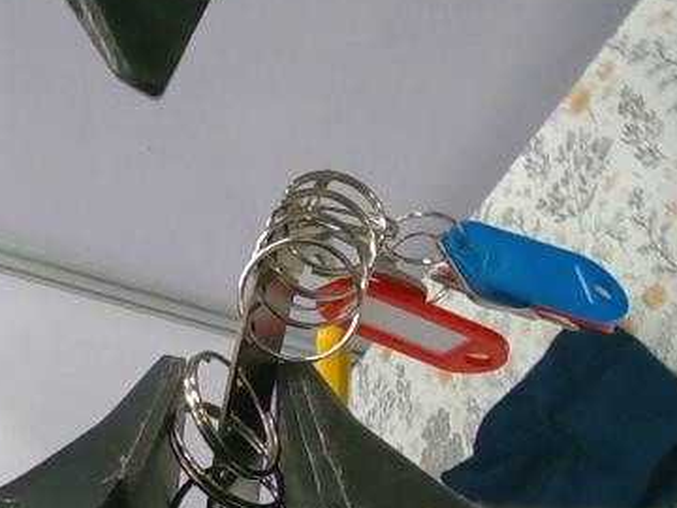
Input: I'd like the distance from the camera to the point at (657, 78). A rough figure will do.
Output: about 648 mm
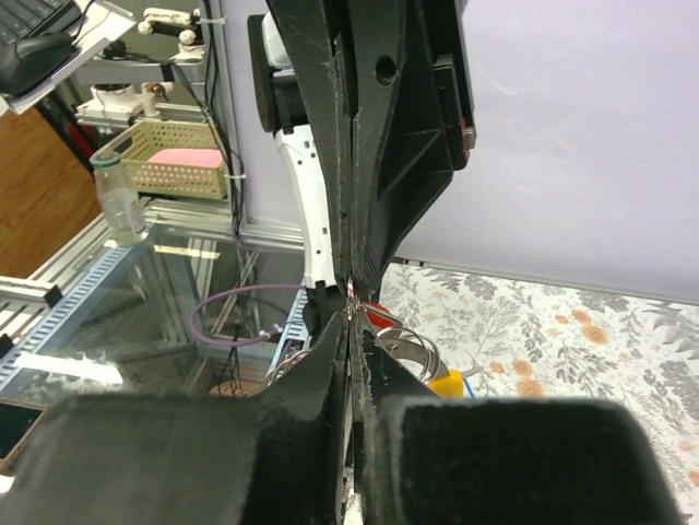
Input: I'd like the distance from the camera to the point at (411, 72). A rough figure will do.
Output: about 168 mm
